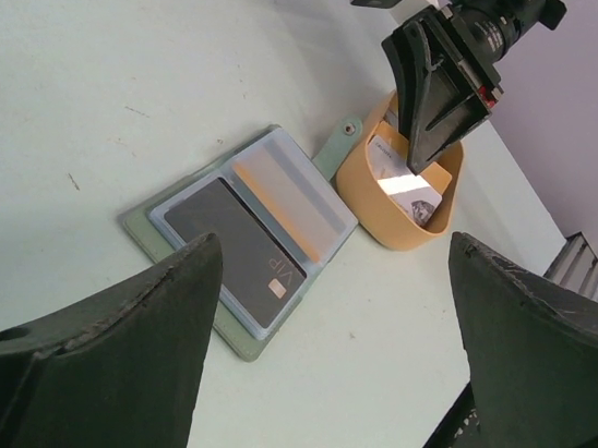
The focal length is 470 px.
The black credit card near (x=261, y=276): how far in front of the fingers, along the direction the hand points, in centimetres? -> 5.6 centimetres
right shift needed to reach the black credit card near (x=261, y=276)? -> no
